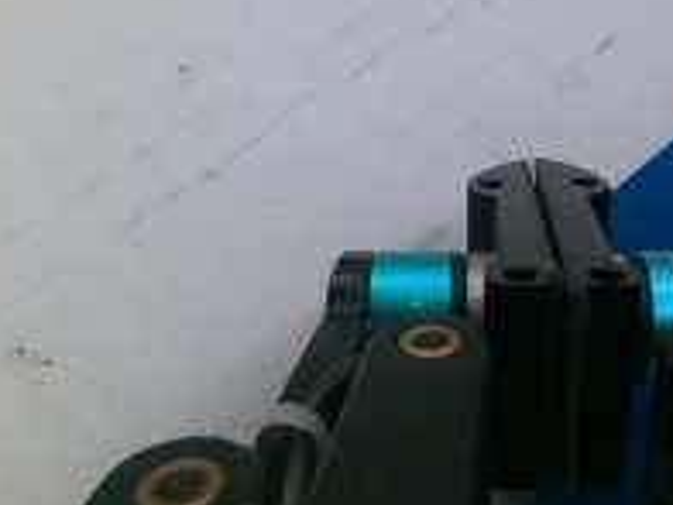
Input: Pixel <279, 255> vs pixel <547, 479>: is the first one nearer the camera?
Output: No
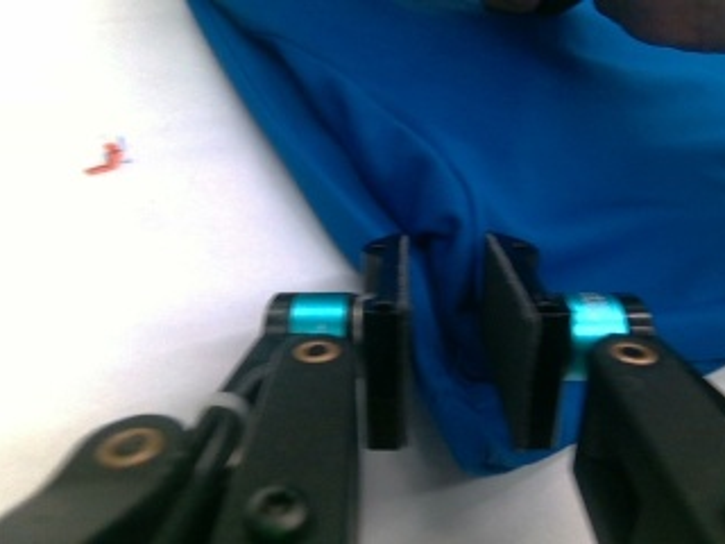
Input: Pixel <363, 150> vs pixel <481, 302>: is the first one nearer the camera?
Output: No
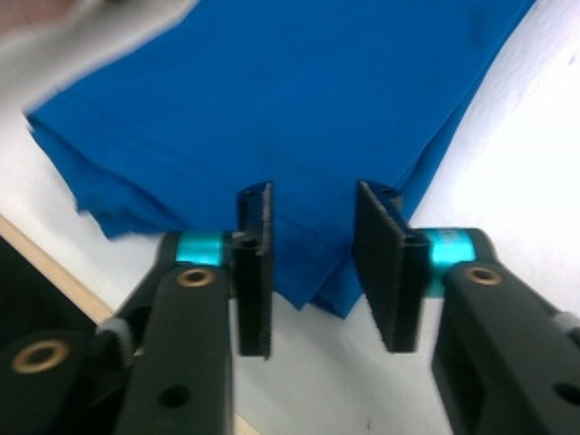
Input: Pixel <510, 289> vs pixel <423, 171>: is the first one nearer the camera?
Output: Yes
